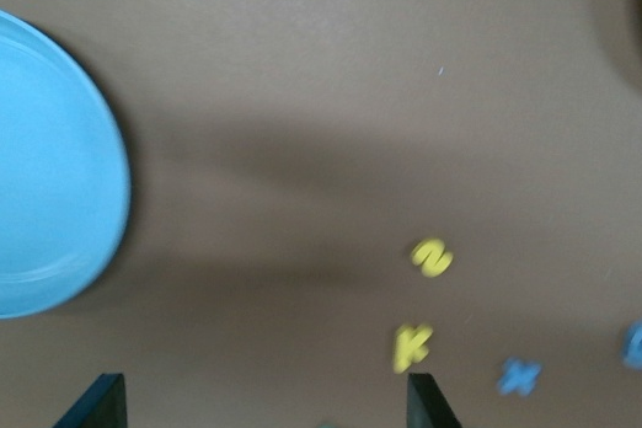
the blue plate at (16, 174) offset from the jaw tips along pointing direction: 15 cm.
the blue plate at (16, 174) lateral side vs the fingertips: Left.
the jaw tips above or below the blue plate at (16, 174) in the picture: Below.
